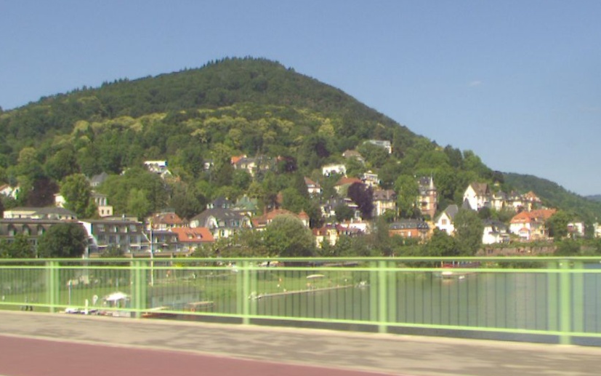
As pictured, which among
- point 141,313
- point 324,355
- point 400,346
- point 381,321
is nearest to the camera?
point 324,355

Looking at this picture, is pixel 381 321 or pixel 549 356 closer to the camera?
pixel 549 356

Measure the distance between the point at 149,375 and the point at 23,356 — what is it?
2.36m

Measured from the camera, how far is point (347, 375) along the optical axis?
23.4ft

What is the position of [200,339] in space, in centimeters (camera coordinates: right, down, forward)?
(-141, 206, 999)

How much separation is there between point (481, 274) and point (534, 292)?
690mm

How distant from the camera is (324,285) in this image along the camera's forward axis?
10.4m

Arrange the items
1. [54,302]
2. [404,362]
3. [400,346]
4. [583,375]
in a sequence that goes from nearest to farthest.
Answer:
[583,375]
[404,362]
[400,346]
[54,302]

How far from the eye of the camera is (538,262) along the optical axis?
28.8 feet

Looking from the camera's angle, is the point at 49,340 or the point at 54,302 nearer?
the point at 49,340

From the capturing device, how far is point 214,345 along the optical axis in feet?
30.9

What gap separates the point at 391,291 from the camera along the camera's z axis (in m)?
9.80

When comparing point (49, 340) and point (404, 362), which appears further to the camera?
point (49, 340)

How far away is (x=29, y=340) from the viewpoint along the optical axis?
33.5ft

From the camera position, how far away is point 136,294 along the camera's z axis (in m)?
12.9

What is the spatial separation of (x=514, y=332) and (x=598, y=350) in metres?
1.02

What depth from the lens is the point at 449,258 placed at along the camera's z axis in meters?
9.46

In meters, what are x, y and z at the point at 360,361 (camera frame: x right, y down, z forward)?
(0.67, 1.88, 7.89)

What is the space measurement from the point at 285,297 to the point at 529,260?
3873 millimetres

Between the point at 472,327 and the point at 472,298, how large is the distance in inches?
14.1

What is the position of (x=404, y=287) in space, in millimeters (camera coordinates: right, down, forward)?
(1454, 1339, 9896)

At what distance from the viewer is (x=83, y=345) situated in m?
9.68

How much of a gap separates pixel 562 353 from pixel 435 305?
183 centimetres
